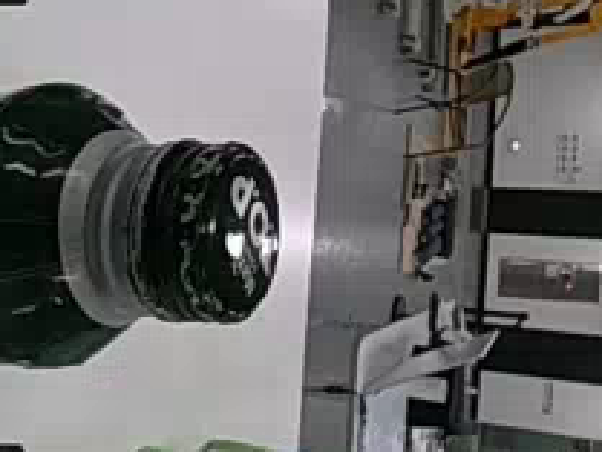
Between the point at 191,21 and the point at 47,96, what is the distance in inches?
9.39

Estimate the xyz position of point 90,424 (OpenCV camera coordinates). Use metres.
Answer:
(-0.096, 0.091, 0.288)

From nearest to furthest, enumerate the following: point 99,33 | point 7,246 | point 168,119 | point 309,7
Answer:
1. point 7,246
2. point 99,33
3. point 168,119
4. point 309,7

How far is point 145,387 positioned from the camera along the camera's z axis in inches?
12.91

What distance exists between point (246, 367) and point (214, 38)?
22.4 centimetres

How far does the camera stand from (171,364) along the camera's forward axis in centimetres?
35.1

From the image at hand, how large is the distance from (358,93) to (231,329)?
10.644 ft

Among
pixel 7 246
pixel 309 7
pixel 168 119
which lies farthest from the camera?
pixel 309 7

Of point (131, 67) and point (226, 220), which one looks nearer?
point (226, 220)

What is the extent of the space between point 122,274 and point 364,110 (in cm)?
363.7

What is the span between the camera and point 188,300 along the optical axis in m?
0.119

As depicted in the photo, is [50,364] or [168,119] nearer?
[50,364]

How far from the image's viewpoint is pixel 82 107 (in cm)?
13.4

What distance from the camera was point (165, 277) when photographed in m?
0.117

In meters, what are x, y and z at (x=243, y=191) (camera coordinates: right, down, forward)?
(-0.011, -0.007, 0.124)

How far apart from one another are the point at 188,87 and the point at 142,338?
0.461 ft

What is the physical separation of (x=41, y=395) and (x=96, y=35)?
15.6cm

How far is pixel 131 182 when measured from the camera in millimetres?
121

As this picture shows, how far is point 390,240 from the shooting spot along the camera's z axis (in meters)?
4.368

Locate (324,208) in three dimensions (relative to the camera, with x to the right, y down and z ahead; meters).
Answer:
(0.120, -0.090, 3.213)

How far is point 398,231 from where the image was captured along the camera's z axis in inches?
179.83

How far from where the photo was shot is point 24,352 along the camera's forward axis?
0.127 m

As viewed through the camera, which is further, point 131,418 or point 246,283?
point 131,418
